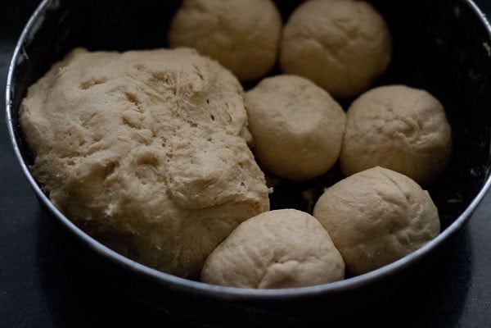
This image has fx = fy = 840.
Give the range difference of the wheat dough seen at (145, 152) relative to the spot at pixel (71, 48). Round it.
-9 centimeters.

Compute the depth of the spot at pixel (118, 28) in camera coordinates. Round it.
53 centimeters.

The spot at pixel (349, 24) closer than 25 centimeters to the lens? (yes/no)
No.

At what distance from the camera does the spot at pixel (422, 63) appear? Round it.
53 centimeters.

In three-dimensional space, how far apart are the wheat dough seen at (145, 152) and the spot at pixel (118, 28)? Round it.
14 centimeters.

